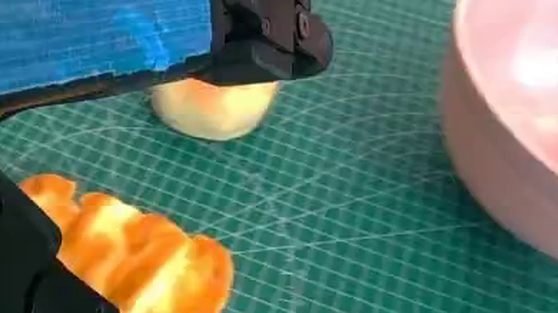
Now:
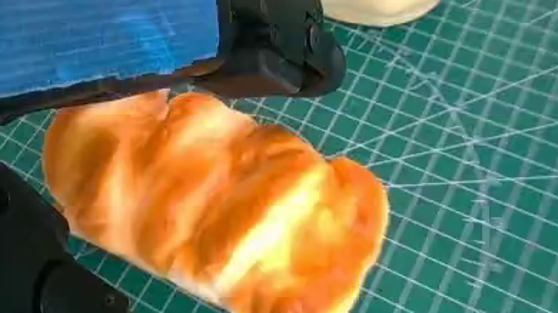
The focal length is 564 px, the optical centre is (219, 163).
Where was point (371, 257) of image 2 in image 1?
[223, 300]
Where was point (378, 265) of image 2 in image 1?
[227, 307]
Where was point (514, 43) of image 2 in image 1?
[306, 153]
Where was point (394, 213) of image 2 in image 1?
[235, 271]
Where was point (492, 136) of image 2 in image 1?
[295, 216]
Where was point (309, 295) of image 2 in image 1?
out of view
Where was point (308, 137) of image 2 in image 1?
[175, 221]
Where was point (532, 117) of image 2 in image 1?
[319, 203]
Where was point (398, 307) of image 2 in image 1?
out of view
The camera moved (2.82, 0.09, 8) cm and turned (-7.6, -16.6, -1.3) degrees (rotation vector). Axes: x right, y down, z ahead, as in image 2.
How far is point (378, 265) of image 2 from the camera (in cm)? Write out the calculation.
In image 1: (227, 307)
Lens distortion: small
With the camera's turn undone = (227, 307) rotated by (7.6, 16.6, 1.3) degrees = (391, 236)
Shift in y = 236 - 265 = -29 px
Pixels from centre = 236 - 163 = 73 px
Depth = (focal length × move down - pixels from centre × move ahead) / shift = (564 × 0.09 - 73 × 8) / (-29) = (50.76 - 584) / (-29) = -533.24 / (-29) = 18.4 cm
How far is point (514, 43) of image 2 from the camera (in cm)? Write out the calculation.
In image 1: (306, 153)
Lens distortion: small
With the camera's turn undone = (306, 153) rotated by (7.6, 16.6, 1.3) degrees = (490, 77)
Shift in y = 77 - 43 = 34 px
Pixels from centre = 77 - 163 = -86 px
Depth = (focal length × move down - pixels from centre × move ahead) / shift = (564 × 0.09 - (-86) × 8) / 34 = (50.76 - (-688)) / 34 = 738.76 / 34 = 21.7 cm
